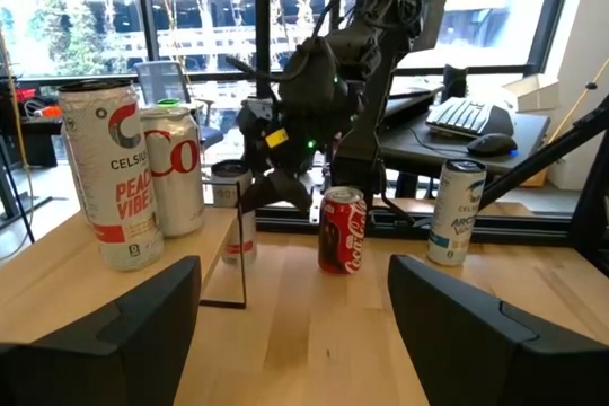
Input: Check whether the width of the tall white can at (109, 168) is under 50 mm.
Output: No
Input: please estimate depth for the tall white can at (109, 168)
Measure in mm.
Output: 280 mm
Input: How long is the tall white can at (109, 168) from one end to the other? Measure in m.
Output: 0.158 m
